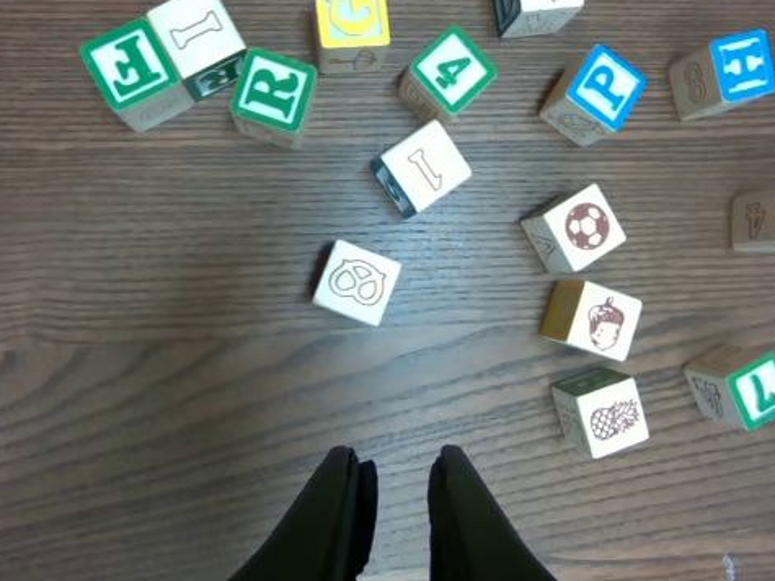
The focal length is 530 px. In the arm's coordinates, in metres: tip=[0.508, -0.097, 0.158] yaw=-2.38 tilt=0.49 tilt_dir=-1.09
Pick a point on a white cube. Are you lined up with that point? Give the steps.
White cube: at (358, 281)
Going straight down, the gripper lands at: (330, 362)
Error right in the picture ≈ 0.010 m
Error up in the picture ≈ 0.038 m
Picture right, in the arm's axes = (cos(yaw), sin(yaw)) = (cos(-2.38), sin(-2.38)) = (-0.724, -0.690)
Picture up, in the arm's axes = (-sin(yaw), cos(yaw)) = (0.690, -0.724)
Move = error right × picture right + error up × picture up = 0.010 × (-0.724, -0.690) + 0.038 × (0.690, -0.724) = (0.019, -0.034) m
New position = tip + move = (0.508, -0.097) + (0.019, -0.034) = (0.527, -0.131) m
Distance to move = √(0.019² + (-0.034)²) = 0.039 m
Lined up (within 0.02 m)? 0.039 ≥ 0.02, so no
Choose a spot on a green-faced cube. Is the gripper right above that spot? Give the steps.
Green-faced cube: at (452, 72)
Going straight down, the gripper lands at: (330, 362)
Error right in the picture ≈ 0.049 m
Error up in the picture ≈ 0.128 m
Picture right, in the arm's axes = (cos(yaw), sin(yaw)) = (cos(-2.38), sin(-2.38)) = (-0.724, -0.690)
Picture up, in the arm's axes = (-sin(yaw), cos(yaw)) = (0.690, -0.724)
Move = error right × picture right + error up × picture up = 0.049 × (-0.724, -0.690) + 0.128 × (0.690, -0.724) = (0.053, -0.126) m
New position = tip + move = (0.508, -0.097) + (0.053, -0.126) = (0.561, -0.223) m
Distance to move = √(0.053² + (-0.126)²) = 0.137 m
Lined up (within 0.02 m)? 0.137 ≥ 0.02, so no
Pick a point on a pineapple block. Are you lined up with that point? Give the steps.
Pineapple block: at (597, 395)
Going straight down, the gripper lands at: (330, 362)
Error right in the picture ≈ 0.120 m
Error up in the picture ≈ -0.013 m
Picture right, in the arm's axes = (cos(yaw), sin(yaw)) = (cos(-2.38), sin(-2.38)) = (-0.724, -0.690)
Picture up, in the arm's axes = (-sin(yaw), cos(yaw)) = (0.690, -0.724)
Move = error right × picture right + error up × picture up = 0.120 × (-0.724, -0.690) + (-0.013) × (0.690, -0.724) = (-0.096, -0.073) m
New position = tip + move = (0.508, -0.097) + (-0.096, -0.073) = (0.412, -0.170) m
Distance to move = √((-0.096)² + (-0.073)²) = 0.121 m
Lined up (within 0.02 m)? 0.121 ≥ 0.02, so no
